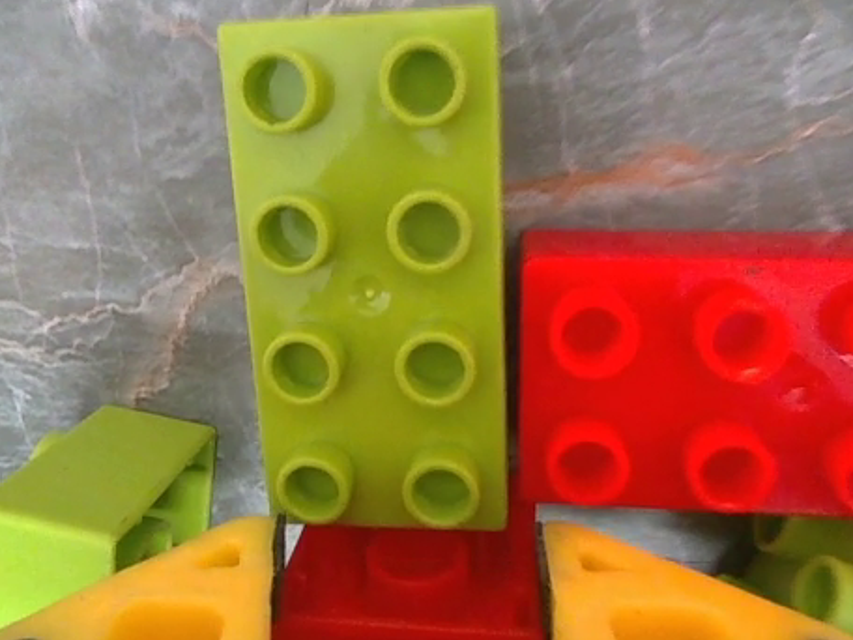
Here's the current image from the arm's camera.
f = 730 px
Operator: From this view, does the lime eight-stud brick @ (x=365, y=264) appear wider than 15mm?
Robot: yes
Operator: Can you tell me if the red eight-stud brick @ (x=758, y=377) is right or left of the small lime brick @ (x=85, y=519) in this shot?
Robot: right
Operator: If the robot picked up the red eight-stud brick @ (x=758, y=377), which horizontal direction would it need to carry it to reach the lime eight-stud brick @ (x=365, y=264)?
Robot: left
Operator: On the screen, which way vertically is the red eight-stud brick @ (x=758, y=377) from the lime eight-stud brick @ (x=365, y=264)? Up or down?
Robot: down
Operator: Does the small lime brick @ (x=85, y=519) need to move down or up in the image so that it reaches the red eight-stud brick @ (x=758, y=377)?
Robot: up
